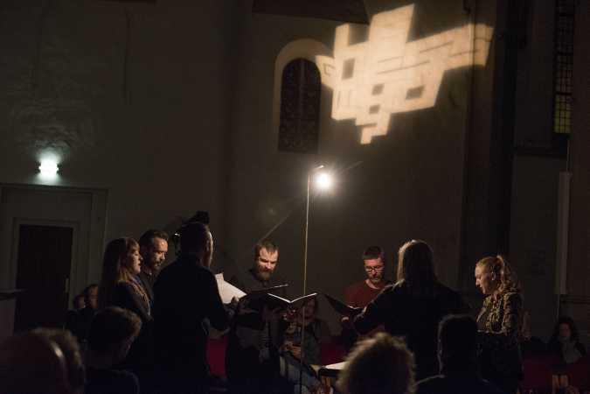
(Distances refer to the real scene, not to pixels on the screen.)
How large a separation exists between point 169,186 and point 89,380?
8589 millimetres

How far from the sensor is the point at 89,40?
1255 cm

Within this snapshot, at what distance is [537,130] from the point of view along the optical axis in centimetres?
1661

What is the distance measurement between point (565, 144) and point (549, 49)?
1917 millimetres

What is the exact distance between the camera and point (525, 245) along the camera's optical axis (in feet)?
53.0

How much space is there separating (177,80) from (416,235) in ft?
13.9

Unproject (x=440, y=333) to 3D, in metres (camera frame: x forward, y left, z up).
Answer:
(4.15, -0.71, -0.66)

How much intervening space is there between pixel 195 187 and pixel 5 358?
33.7 feet

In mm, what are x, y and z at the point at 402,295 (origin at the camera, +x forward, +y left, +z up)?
(5316, -672, -614)

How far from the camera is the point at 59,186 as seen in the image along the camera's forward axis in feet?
40.7

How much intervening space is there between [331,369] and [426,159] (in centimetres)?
707

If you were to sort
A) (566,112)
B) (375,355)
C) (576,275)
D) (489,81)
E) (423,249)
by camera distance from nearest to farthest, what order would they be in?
(375,355) < (423,249) < (576,275) < (489,81) < (566,112)

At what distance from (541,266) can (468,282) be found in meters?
4.22

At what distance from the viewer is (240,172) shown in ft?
41.6

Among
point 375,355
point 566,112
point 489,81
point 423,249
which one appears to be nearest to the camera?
point 375,355

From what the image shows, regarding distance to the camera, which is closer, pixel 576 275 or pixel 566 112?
pixel 576 275

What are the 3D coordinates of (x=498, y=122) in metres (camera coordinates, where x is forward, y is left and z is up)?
(12.61, -3.02, 1.11)

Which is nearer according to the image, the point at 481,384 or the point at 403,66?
the point at 481,384

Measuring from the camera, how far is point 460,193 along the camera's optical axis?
41.2ft

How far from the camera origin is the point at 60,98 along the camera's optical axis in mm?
12453

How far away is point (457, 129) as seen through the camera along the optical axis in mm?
12602

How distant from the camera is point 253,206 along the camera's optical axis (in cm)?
1255

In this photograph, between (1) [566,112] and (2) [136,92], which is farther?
(1) [566,112]
